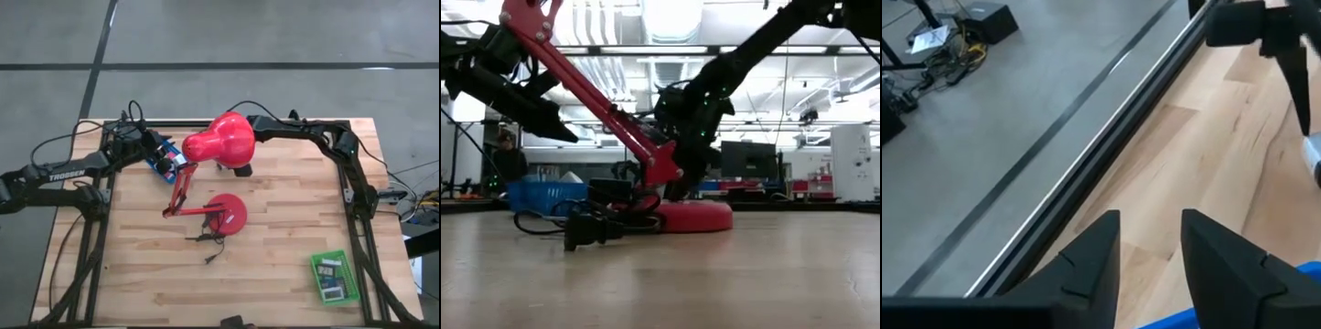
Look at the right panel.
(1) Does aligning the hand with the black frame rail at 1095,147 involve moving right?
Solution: Nope.
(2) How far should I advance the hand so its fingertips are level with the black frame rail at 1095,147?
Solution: 221mm.
